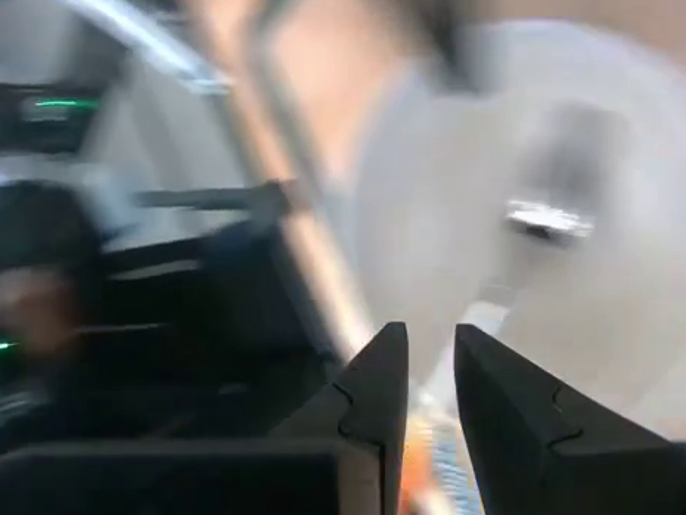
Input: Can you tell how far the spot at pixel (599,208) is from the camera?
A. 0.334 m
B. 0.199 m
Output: B
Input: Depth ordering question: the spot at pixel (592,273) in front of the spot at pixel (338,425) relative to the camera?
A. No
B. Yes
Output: A
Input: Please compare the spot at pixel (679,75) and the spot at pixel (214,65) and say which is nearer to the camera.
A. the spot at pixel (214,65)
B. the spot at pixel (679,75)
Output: B
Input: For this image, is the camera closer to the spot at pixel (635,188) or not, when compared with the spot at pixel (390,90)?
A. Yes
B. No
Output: A
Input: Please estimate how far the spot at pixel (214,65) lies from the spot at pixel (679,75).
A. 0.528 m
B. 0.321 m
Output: B
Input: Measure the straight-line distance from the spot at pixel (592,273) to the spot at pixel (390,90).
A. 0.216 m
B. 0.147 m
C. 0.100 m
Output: B
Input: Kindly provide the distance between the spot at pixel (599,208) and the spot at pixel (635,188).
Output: 0.016 m.
